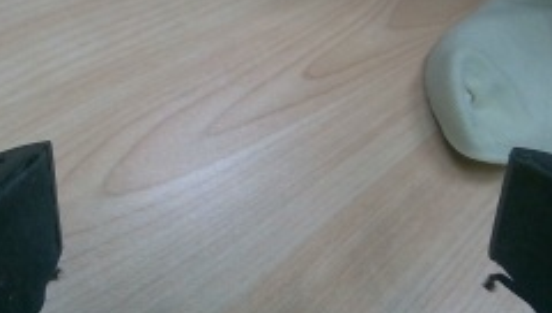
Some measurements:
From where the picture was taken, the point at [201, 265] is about 5.2 inches away.
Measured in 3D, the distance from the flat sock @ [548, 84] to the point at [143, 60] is 6.5 inches.
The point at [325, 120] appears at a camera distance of 7.0 inches.
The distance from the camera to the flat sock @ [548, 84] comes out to 8.6 inches.
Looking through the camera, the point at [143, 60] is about 6.9 inches away.
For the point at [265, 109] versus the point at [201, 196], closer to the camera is the point at [201, 196].
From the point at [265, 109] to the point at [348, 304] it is 2.8 inches.
